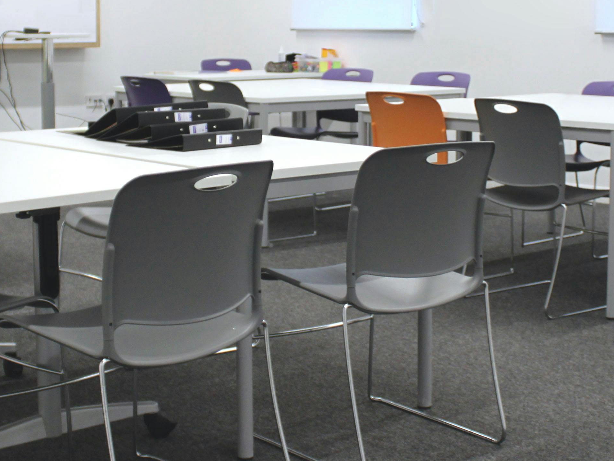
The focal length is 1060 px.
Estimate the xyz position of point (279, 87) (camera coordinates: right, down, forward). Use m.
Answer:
(-0.16, -0.83, 6.16)

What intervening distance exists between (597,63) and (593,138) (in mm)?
2853

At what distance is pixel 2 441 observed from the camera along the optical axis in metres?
2.90

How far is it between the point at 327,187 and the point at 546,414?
39.1 inches

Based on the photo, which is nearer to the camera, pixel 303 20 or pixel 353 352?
pixel 353 352

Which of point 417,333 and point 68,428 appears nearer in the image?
point 68,428

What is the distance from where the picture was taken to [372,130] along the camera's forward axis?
4984 mm

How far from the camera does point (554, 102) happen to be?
5117mm

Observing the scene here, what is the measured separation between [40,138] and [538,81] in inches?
180

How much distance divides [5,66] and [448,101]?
4.82 m

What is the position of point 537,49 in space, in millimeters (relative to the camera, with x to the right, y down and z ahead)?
(1629, -1273, 7347)

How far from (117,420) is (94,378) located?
525 millimetres

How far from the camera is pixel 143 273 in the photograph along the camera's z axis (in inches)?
91.7

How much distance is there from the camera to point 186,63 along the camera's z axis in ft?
32.8

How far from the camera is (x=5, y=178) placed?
276cm

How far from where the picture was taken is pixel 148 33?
9674 mm

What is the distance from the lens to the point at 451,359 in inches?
149

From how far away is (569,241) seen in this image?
5722 mm

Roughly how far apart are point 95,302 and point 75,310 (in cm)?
148

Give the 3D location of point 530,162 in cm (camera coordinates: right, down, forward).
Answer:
(92, -28, 433)

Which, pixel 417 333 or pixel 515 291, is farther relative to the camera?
pixel 515 291

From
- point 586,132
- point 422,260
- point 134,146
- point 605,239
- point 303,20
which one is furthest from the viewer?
point 303,20

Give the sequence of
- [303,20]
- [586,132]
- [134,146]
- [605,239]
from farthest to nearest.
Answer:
[303,20] → [605,239] → [586,132] → [134,146]
